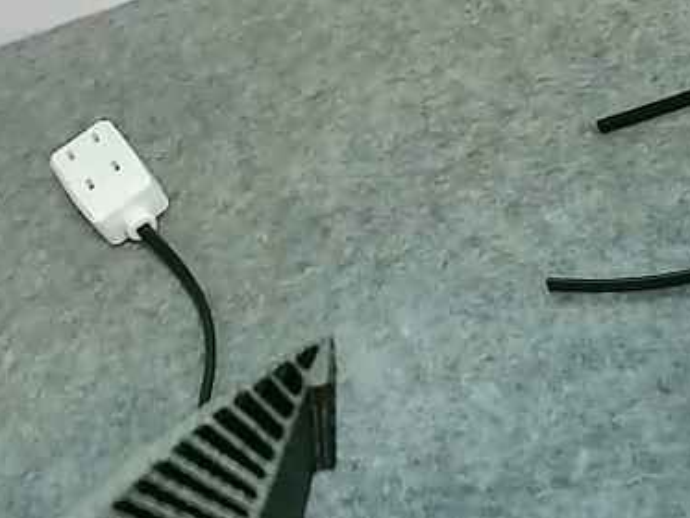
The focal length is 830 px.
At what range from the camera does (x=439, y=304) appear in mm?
246

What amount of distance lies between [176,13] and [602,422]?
295mm

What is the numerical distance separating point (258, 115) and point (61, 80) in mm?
128

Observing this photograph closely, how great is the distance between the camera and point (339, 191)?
29.1 centimetres

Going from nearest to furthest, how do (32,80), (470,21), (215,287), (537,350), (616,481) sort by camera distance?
(616,481)
(537,350)
(215,287)
(470,21)
(32,80)

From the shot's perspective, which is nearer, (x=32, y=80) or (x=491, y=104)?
(x=491, y=104)

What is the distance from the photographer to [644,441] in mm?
201

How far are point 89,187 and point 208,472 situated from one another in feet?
0.772

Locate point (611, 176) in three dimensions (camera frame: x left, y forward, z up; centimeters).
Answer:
(-8.1, 25.2, 2.5)

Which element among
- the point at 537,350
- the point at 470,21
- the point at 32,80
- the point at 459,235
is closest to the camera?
the point at 537,350

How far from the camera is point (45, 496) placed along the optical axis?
258mm

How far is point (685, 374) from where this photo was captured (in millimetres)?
207

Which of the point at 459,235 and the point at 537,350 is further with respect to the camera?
the point at 459,235

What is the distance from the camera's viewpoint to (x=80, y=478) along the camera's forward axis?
257 mm

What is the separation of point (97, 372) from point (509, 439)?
14.1cm

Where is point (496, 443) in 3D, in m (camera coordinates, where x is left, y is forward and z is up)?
(-0.039, 0.214, -0.047)

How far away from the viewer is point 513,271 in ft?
0.800

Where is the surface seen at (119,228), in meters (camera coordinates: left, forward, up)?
(0.082, 0.308, 0.011)

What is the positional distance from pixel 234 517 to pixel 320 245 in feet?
0.608

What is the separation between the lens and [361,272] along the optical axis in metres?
0.264

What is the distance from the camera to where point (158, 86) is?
37.4 cm

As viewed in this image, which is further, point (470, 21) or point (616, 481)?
point (470, 21)

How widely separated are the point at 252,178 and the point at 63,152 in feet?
0.257
